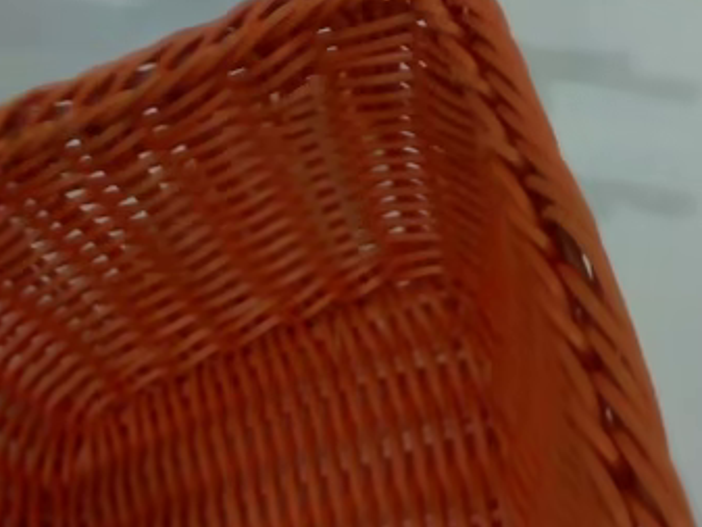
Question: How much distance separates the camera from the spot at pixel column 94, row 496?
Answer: I'd estimate 0.430 m.

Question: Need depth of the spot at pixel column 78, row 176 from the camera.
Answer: Somewhere near 0.397 m.

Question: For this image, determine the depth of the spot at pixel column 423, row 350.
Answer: Somewhere near 0.441 m.

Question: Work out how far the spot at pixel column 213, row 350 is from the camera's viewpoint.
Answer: I'd say 0.455 m.

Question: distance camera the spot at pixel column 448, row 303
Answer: I'd say 0.450 m.

